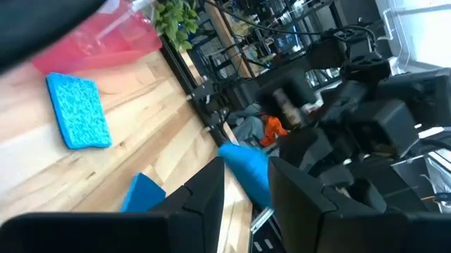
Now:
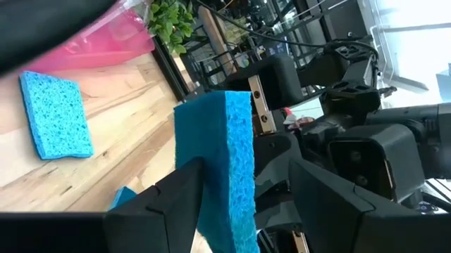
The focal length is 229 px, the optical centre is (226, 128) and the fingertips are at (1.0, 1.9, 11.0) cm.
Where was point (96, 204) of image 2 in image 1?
[117, 188]
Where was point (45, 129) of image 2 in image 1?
[70, 123]
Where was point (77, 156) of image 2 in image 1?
[98, 146]
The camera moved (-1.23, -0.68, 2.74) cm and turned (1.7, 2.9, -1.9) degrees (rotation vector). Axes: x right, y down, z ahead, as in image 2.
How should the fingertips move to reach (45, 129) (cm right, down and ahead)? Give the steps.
Same point in image 1: (70, 123)
Lens distortion: small
Without the rotation = (70, 123) rotated by (-1.7, -2.9, 1.9) degrees = (53, 124)
Parallax in x = 53 - 45 = 8 px, too small to triangulate
Estimated depth ≈ 24.8 cm
Right of the camera ≈ -19.9 cm
Down from the camera ≈ 0.1 cm
Offset = (right, down, depth) - fingertips = (-19.9, 0.1, 24.8) - (1.0, 1.9, 11.0) = (-20.9, -1.8, 13.8) cm
Would closing now pinch that exact spot? no
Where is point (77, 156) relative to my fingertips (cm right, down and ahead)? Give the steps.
Same point in image 1: (98, 146)
Lens distortion: small
Without the rotation = (98, 146) rotated by (-1.7, -2.9, 1.9) degrees = (81, 149)
Parallax in y = 149 - 156 = -7 px, too small to triangulate
Estimated depth ≈ 27.7 cm
Right of the camera ≈ -18.3 cm
Down from the camera ≈ 3.4 cm
Offset = (right, down, depth) - fingertips = (-18.3, 3.4, 27.7) - (1.0, 1.9, 11.0) = (-19.3, 1.5, 16.7) cm
Would closing now pinch that exact spot? no
